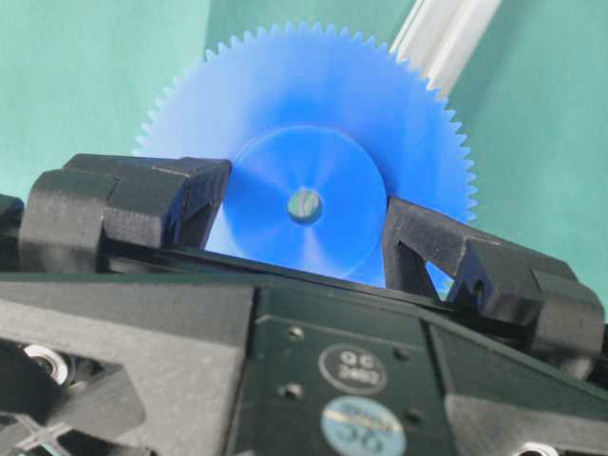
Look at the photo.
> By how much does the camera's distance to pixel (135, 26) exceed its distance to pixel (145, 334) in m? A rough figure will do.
0.16 metres.
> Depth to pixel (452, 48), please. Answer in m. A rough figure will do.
0.25 metres.
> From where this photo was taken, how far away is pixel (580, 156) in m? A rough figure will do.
0.26 metres.
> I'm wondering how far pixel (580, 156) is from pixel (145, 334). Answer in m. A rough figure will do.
0.23 metres.
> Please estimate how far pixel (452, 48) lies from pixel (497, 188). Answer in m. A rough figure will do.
0.06 metres.
